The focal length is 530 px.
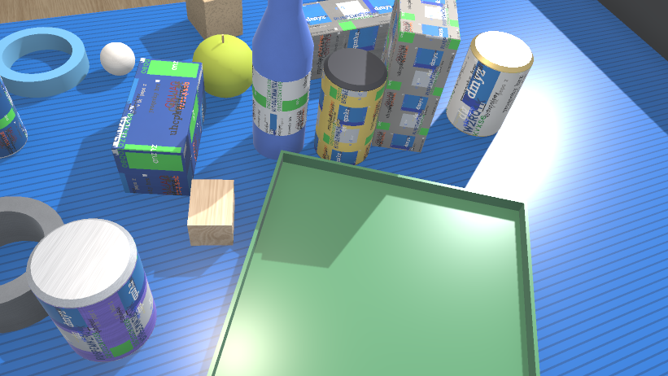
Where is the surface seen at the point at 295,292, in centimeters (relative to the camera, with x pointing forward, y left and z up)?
(50.4, 3.6, -9.9)

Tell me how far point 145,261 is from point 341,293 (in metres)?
0.19

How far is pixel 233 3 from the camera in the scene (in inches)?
27.48

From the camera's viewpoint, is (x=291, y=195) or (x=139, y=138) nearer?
(x=139, y=138)

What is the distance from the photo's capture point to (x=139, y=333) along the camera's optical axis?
43.9 centimetres

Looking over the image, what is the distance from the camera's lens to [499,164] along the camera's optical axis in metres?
0.64

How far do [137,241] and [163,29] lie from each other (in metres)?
0.34

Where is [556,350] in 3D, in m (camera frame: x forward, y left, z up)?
(0.500, -0.211, -0.153)

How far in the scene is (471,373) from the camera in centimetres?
47.3

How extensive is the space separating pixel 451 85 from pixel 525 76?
138 millimetres

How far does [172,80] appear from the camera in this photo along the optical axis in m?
0.57

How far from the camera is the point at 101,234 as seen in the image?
1.303 ft

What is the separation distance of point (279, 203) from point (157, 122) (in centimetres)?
14.7

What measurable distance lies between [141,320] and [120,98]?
31.6cm

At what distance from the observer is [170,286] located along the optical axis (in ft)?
1.63

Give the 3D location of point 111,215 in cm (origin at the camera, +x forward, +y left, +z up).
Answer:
(53.7, 22.4, -2.7)

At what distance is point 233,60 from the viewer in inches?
24.05

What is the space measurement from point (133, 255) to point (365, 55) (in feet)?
0.99

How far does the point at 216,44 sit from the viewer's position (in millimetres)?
614

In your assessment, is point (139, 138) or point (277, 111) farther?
point (277, 111)
